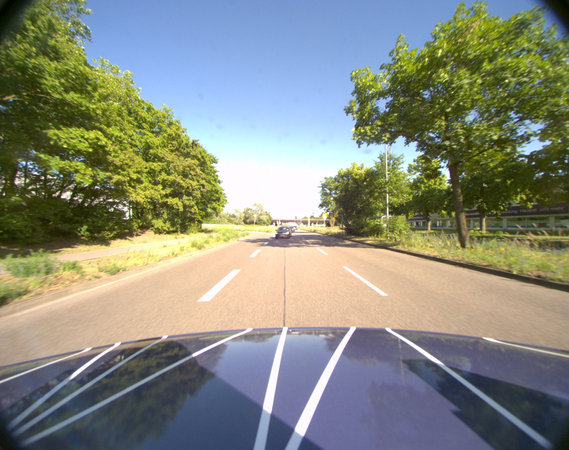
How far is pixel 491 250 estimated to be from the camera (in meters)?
8.54

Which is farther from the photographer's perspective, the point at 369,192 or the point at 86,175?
the point at 369,192

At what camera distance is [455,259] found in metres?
7.29

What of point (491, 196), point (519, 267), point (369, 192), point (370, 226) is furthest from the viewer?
point (491, 196)

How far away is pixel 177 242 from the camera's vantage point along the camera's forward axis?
1502cm

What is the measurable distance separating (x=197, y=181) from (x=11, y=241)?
42.0 ft

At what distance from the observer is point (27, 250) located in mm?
8466

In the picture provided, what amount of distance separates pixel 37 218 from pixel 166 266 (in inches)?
215

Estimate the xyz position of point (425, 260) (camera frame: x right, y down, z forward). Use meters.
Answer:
(5.86, 1.48, 8.24)

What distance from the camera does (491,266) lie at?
616cm

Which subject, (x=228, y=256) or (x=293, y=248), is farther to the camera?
(x=293, y=248)

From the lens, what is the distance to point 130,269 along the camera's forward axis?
719cm

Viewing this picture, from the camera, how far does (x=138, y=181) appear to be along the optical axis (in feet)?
47.4

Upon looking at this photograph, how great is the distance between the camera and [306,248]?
1357cm

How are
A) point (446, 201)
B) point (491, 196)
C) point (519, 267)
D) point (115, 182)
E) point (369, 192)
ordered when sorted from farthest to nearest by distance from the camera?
1. point (446, 201)
2. point (491, 196)
3. point (369, 192)
4. point (115, 182)
5. point (519, 267)

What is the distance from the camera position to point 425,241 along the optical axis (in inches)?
415

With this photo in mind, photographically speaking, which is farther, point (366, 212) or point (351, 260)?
point (366, 212)

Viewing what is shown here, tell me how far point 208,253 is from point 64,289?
7487mm

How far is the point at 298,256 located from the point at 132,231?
45.7ft

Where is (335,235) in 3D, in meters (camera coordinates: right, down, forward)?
(6.25, 1.29, 24.35)

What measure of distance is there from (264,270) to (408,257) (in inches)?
270

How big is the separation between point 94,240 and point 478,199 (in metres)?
40.5

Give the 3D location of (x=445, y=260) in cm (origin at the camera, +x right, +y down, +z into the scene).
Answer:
(609, 134, 750)
